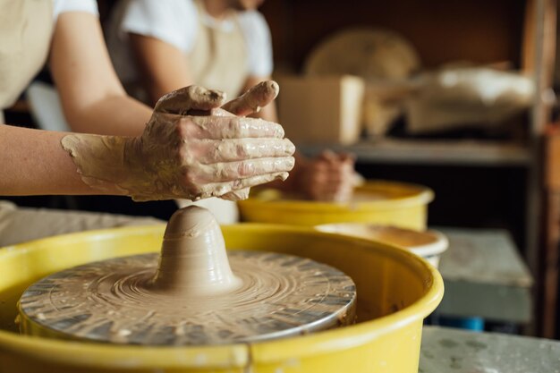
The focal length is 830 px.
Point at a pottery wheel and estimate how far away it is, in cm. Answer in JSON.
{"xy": [191, 295], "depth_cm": 75.6}
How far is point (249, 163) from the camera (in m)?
0.715
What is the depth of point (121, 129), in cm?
93.3
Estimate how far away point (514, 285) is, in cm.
113.1
